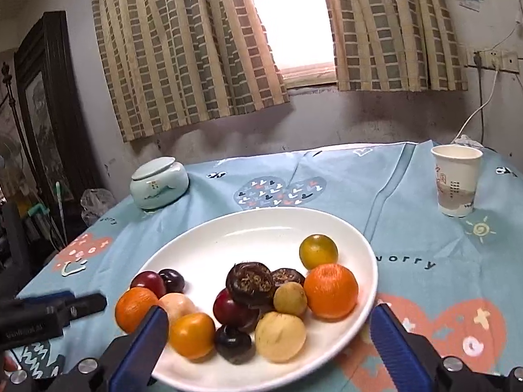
If the lidded ceramic jar were pushed sideways until it fit snugly against the paper cup, which way would it travel in the photo, left or right? Right.
From which side of the photo should a sideways-moving cover start so that the paper cup stays visible longer than the greenish-yellow fruit seen at 318,251, left or right? Left.
Which side of the wrinkled dark brown fruit seen at 250,283 would I tap, right or left as seen in the image, to move it farther from the mandarin seen at 330,291? Right.
If they were exactly equal in size, which would fill more of the frame: the greenish-yellow fruit seen at 318,251 or the lidded ceramic jar? The greenish-yellow fruit.
Numbering the items starting from the image's left edge, which gets number 1, the mandarin seen at 330,291 or the lidded ceramic jar? The lidded ceramic jar.
If a waterline drawn on the image rose steadily from its bottom edge, which of the lidded ceramic jar or the greenish-yellow fruit seen at 318,251 would it reach first? The greenish-yellow fruit.
